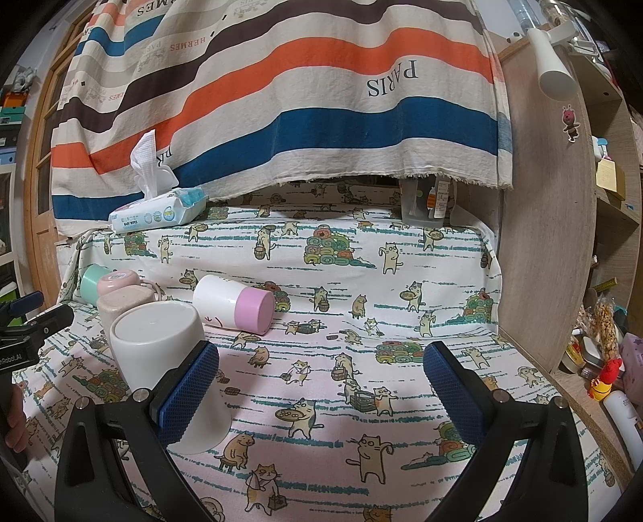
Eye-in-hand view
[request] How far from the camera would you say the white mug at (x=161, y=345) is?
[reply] roughly 12.6 cm
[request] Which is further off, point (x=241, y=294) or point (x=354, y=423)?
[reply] point (x=241, y=294)
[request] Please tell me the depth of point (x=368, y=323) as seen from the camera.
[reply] roughly 40.7 cm
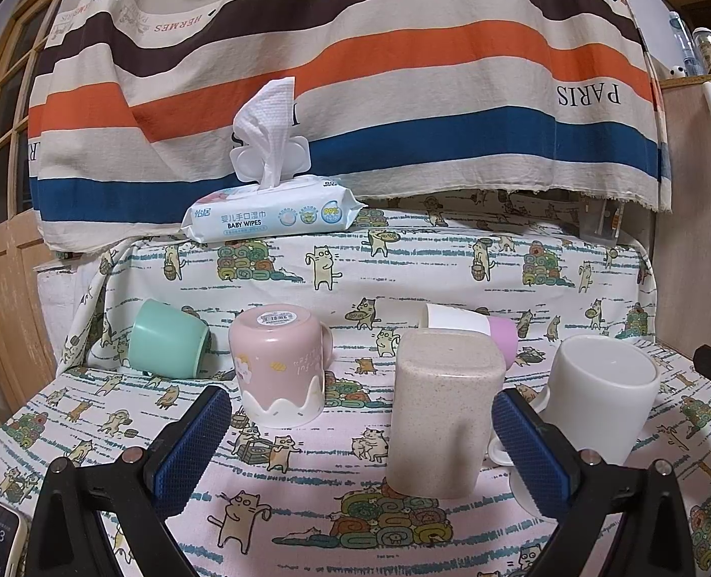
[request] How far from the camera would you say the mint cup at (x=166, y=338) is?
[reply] roughly 31.3 cm
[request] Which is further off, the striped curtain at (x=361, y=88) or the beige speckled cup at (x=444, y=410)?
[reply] the striped curtain
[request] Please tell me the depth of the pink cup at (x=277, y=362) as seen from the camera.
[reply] roughly 23.6 cm
